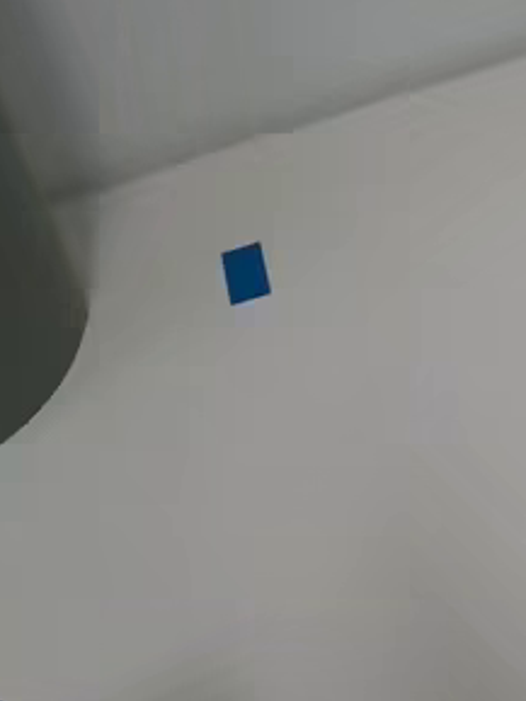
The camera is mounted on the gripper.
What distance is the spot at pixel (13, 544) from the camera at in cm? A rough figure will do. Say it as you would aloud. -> Thirty-seven centimetres
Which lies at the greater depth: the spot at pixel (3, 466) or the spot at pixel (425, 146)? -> The spot at pixel (425, 146)
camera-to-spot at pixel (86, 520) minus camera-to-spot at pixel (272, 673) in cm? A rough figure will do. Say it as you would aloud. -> Seven centimetres
